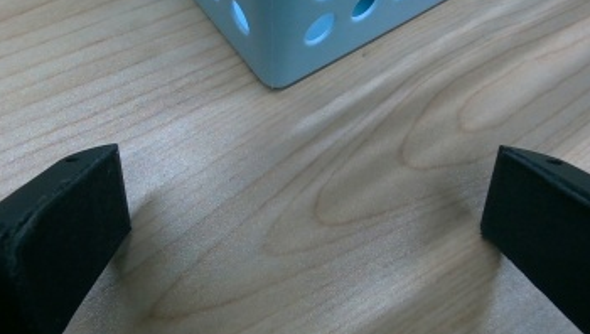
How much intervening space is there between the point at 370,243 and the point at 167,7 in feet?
0.34

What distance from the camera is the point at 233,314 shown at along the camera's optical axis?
9.0cm

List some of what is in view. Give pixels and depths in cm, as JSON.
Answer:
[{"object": "basket", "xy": [289, 31], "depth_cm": 9.3}]

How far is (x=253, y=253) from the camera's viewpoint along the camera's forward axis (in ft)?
0.31

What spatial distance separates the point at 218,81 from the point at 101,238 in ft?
0.20

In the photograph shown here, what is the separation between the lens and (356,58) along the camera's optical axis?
12.1 cm

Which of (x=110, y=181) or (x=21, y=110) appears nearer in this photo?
(x=110, y=181)

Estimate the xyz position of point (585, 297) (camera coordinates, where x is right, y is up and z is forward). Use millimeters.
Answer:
(50, -23, 67)

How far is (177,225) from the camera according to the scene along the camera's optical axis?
97 mm

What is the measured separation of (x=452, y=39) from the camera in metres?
0.13

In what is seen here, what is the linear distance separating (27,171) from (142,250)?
0.04m

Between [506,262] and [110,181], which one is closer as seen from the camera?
[110,181]

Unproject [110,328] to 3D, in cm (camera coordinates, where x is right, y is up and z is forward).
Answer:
(-4.5, -3.9, 8.6)

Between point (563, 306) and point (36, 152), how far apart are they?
0.13m

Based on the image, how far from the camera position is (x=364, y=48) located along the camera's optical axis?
0.403 ft

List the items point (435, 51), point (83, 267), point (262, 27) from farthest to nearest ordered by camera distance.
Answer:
point (435, 51)
point (262, 27)
point (83, 267)

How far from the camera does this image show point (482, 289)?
0.315ft

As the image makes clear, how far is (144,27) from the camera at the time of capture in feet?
0.40
